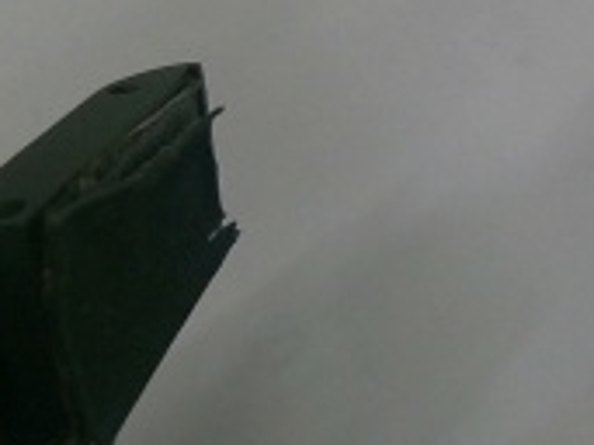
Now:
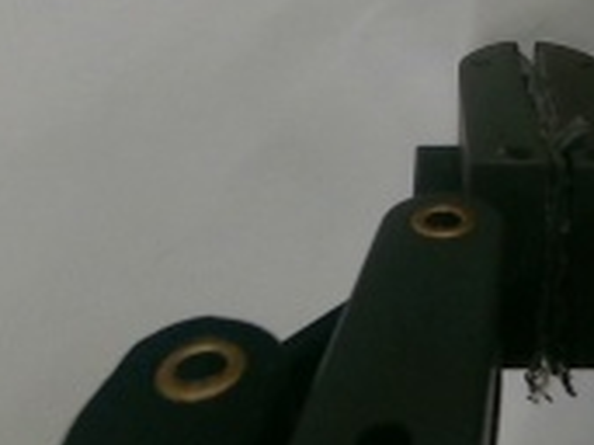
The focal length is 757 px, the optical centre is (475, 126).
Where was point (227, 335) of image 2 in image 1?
on the gripper
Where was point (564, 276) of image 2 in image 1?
moved
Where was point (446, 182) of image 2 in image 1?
on the gripper
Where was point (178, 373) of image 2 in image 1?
on the gripper
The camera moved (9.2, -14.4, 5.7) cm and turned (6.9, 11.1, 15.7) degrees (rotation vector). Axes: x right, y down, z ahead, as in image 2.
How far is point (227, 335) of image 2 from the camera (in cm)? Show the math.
Match in image 1: it moves with the camera, so can't triangulate
Estimated depth ≈ 6.4 cm
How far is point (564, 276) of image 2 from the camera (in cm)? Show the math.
Match in image 1: it moved, so can't triangulate
Estimated depth ≈ 8.6 cm
